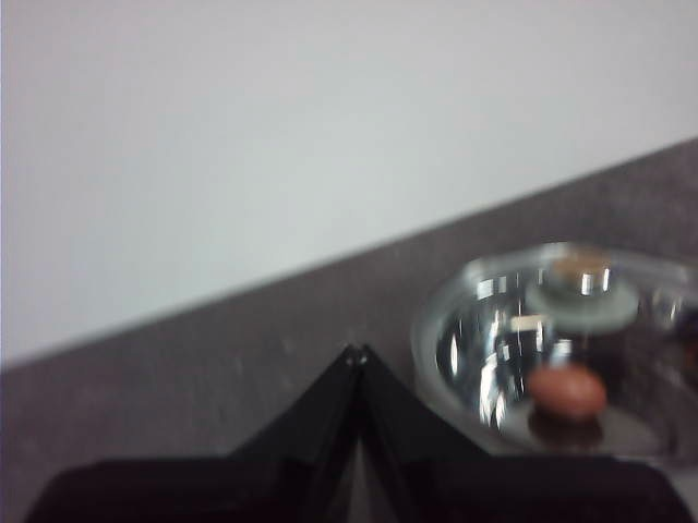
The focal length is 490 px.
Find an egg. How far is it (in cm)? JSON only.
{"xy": [570, 392], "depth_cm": 41.1}
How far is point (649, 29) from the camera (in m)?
0.868
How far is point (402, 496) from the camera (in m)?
0.072
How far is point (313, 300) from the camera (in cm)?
74.3
